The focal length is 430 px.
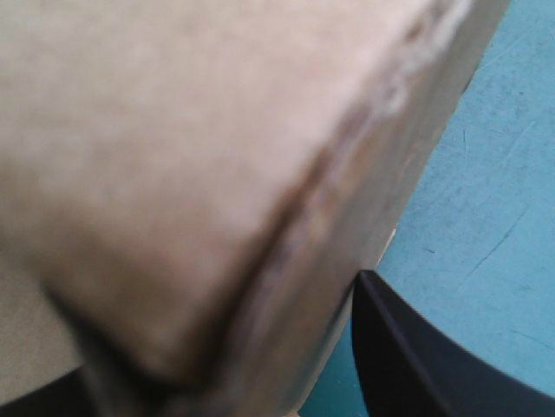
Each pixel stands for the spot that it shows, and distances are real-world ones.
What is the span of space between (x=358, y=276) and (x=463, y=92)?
162 mm

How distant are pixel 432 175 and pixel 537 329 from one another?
0.280 feet

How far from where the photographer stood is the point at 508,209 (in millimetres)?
218

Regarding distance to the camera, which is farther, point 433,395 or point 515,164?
point 515,164

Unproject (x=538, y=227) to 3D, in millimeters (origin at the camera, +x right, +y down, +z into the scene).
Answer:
(129, 19, 213)

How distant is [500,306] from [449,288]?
0.023 metres

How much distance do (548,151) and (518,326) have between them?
0.307ft

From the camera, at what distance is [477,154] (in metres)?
0.231

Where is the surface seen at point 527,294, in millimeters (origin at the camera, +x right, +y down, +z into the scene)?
(117, 49, 202)

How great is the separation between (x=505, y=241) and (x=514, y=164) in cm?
4.3

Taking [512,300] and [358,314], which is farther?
[512,300]

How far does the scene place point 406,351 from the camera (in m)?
0.079

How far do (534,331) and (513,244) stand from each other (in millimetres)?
40

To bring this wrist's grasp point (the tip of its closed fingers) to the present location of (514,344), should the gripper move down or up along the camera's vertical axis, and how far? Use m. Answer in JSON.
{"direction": "down", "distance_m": 0.038}

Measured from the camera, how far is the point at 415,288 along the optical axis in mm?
207

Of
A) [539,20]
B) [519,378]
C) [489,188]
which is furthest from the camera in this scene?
[539,20]

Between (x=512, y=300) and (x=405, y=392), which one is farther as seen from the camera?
(x=512, y=300)

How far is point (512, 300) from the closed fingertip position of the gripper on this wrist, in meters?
0.136

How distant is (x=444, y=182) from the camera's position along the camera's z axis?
226 mm

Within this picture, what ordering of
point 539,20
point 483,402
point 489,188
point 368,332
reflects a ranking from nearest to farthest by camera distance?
point 483,402 < point 368,332 < point 489,188 < point 539,20

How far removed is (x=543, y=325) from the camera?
0.644 feet

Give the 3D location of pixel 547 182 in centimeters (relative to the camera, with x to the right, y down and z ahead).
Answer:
(13.9, -0.3, 22.1)

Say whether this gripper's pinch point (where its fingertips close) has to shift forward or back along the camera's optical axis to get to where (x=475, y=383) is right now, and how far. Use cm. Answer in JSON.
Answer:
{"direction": "back", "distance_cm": 5.4}

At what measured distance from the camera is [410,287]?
0.207 meters

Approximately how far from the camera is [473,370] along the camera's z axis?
7.3 cm

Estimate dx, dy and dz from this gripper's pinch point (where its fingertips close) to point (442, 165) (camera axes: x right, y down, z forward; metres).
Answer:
(0.087, -0.044, 0.108)

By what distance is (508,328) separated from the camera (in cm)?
19.7
